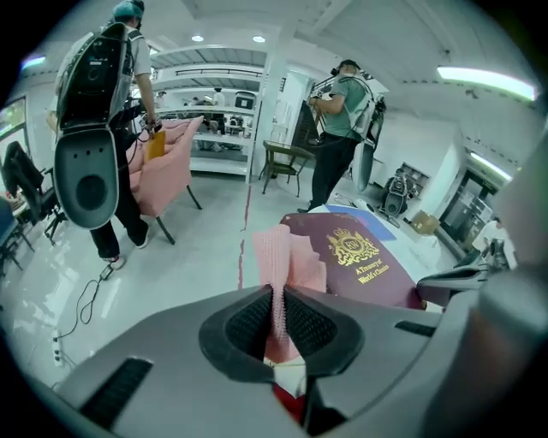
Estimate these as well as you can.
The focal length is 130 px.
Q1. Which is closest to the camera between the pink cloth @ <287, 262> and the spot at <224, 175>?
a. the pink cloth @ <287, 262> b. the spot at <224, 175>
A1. a. the pink cloth @ <287, 262>

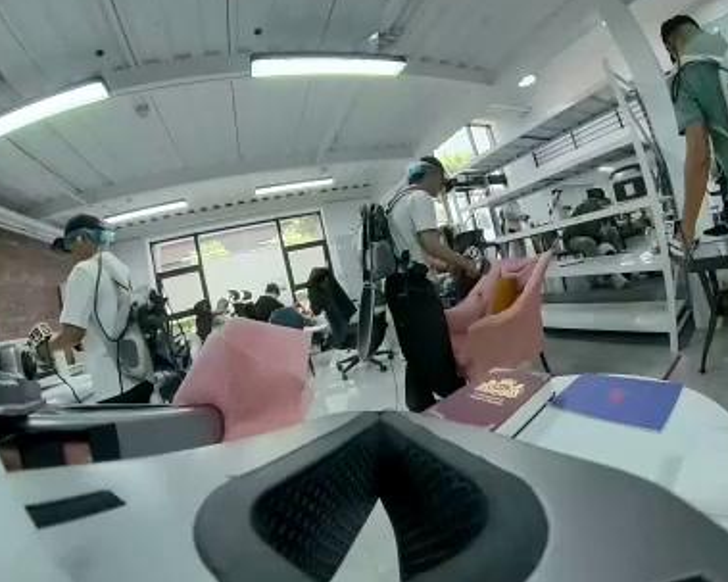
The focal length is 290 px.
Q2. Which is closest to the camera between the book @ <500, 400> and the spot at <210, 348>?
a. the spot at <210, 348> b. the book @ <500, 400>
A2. a. the spot at <210, 348>

